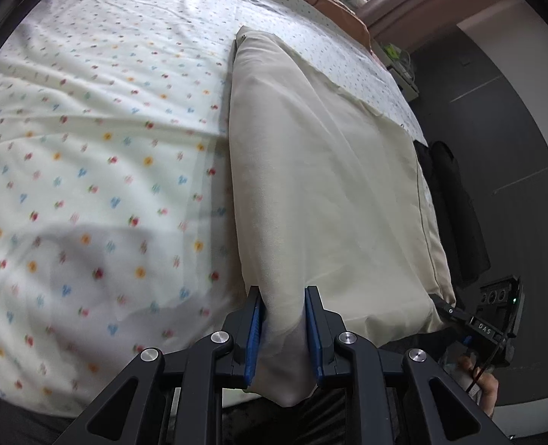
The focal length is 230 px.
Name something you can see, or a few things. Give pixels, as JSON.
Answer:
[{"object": "cream fabric", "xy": [317, 196]}]

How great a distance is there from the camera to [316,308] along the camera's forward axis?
0.098m

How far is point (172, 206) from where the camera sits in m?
0.156

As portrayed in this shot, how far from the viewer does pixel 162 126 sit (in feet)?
0.554

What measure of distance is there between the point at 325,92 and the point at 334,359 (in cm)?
33.8

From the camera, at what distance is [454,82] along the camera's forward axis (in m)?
1.097

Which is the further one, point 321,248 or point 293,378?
point 321,248

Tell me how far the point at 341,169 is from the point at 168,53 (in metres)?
0.239

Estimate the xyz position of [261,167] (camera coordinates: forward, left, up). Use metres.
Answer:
(0.146, 0.008, 0.035)

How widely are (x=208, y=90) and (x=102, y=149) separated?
12.6 centimetres

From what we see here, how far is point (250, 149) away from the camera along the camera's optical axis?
0.513ft

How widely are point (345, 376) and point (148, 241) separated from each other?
0.451ft

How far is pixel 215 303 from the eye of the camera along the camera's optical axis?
5.99 inches

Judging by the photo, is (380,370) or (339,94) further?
(339,94)

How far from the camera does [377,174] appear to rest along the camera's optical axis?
0.887ft

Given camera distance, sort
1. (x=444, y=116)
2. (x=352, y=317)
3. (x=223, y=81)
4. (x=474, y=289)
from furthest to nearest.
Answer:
(x=444, y=116) → (x=474, y=289) → (x=223, y=81) → (x=352, y=317)

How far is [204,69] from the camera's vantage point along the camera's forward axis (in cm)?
21.9

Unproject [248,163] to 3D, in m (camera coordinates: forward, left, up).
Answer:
(0.151, 0.017, 0.039)
